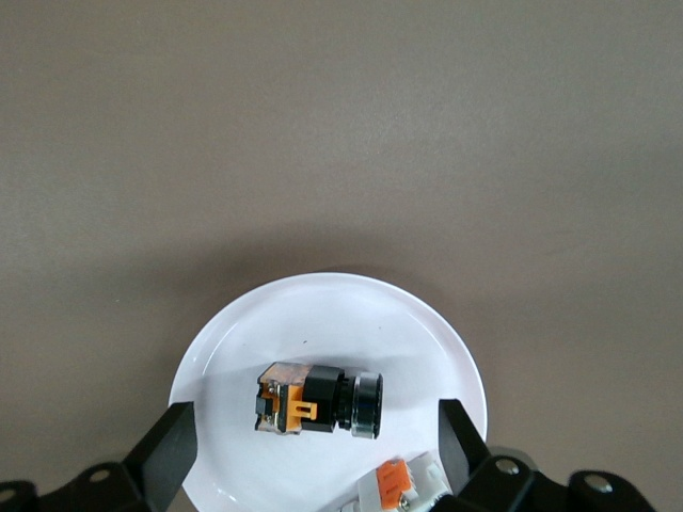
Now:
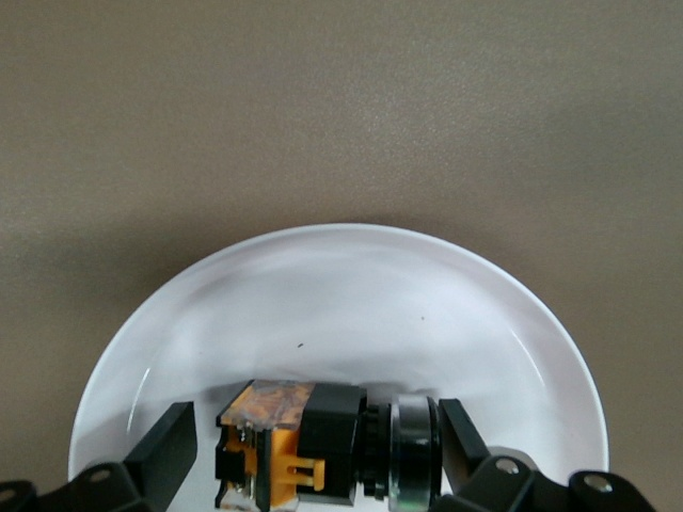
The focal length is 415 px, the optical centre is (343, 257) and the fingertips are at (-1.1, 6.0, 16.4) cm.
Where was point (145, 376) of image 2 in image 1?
[211, 356]
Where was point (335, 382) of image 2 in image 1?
[325, 364]
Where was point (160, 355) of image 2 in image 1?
[221, 345]
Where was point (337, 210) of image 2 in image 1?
[329, 262]
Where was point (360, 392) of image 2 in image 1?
[339, 370]
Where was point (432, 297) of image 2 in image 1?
[385, 314]
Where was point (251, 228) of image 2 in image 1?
[277, 270]
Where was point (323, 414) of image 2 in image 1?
[317, 380]
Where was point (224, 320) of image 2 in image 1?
[259, 326]
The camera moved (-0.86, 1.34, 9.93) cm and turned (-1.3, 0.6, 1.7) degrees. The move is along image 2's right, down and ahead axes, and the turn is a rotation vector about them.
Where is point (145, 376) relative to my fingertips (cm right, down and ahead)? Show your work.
In image 1: (211, 356)
Lens distortion: small
Corrected for the turn = (211, 356) rotated by (1.3, -0.6, -1.7) degrees = (210, 350)
Parallax in x = 210 - 145 = 65 px
Pixels from centre = 210 - 343 = -133 px
Depth = (focal length * move right - pixels from centre * move ahead) / parallax = (415 * (-0.86) - (-133) * 9.93) / 65 = (-356.9 - (-1320.69)) / 65 = 963.79 / 65 = 14.8 cm
Right of the camera = (x - centre x) * depth / focal length = (145 - 343) * 14.8 / 415 = -7.1 cm
Down from the camera = (y - centre y) * depth / focal length = (376 - 257) * 14.8 / 415 = 4.2 cm
Offset = (right, down, depth) - fingertips = (-7.1, 4.2, 14.8) - (-1.1, 6.0, 16.4) = (-6.0, -1.8, -1.6) cm
Between the fingers? no
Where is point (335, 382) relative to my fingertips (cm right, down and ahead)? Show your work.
In image 1: (325, 364)
Lens distortion: small
Corrected for the turn = (325, 364) rotated by (1.3, -0.6, -1.7) degrees = (324, 355)
Parallax in y = 355 - 382 = -27 px
Pixels from centre = 355 - 257 = 98 px
Depth = (focal length * move down - pixels from centre * move ahead) / parallax = (415 * 1.34 - 98 * 9.93) / (-27) = (556.1 - 973.14) / (-27) = -417.04 / (-27) = 15.4 cm
Right of the camera = (x - centre x) * depth / focal length = (335 - 343) * 15.4 / 415 = -0.3 cm
Down from the camera = (y - centre y) * depth / focal length = (382 - 257) * 15.4 / 415 = 4.6 cm
Offset = (right, down, depth) - fingertips = (-0.3, 4.6, 15.4) - (-1.1, 6.0, 16.4) = (0.8, -1.4, -1.0) cm
Between the fingers? maybe
